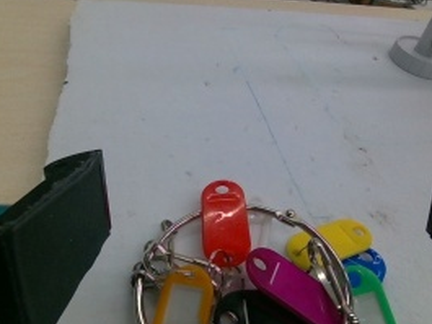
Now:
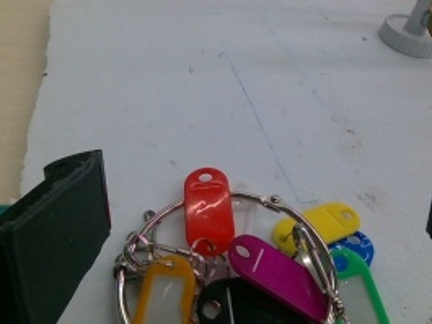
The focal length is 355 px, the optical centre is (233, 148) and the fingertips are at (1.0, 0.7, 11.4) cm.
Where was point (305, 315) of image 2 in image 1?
out of view
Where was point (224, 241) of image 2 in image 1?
[240, 253]
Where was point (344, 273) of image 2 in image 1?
[357, 289]
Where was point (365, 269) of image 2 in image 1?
[379, 286]
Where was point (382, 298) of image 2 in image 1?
[395, 316]
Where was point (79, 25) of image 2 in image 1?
[98, 35]
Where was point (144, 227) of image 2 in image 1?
[162, 236]
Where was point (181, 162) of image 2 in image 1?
[197, 173]
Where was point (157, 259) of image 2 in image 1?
[175, 269]
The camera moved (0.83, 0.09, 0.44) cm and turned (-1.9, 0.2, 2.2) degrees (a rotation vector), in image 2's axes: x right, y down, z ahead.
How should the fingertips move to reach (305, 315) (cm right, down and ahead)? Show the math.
Match in image 1: out of view, so can't triangulate
Estimated depth ≈ 13.1 cm
Right of the camera = (x − centre x) × depth ÷ focal length = (305 − 233) × 13.1 ÷ 355 = 2.7 cm
Down from the camera = (y − centre y) × depth ÷ focal length = (315 − 148) × 13.1 ÷ 355 = 6.2 cm
Offset = (right, down, depth) − fingertips = (2.7, 6.2, 13.1) − (1.0, 0.7, 11.4) = (1.7, 5.5, 1.7) cm
Between the fingers? no
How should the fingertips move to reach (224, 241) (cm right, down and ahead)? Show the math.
Match in image 1: (240, 253)
Lens distortion: small
With the camera's turn undone = (240, 253) rotated by (1.9, -0.2, -2.2) degrees = (242, 240)
Parallax in x = 242 − 224 = 18 px
Pixels from centre = 242 − 233 = 9 px
Depth = (focal length × move right − pixels from centre × move ahead) ÷ parallax = (355 × 0.83 − 9 × 0.44) ÷ 18 = (294.65 − 3.96) ÷ 18 = 290.69 ÷ 18 = 16.1 cm
Right of the camera = (x − centre x) × depth ÷ focal length = (224 − 233) × 16.1 ÷ 355 = -0.4 cm
Down from the camera = (y − centre y) × depth ÷ focal length = (241 − 148) × 16.1 ÷ 355 = 4.2 cm
Offset = (right, down, depth) − fingertips = (-0.4, 4.2, 16.1) − (1.0, 0.7, 11.4) = (-1.4, 3.5, 4.7) cm
Between the fingers? no
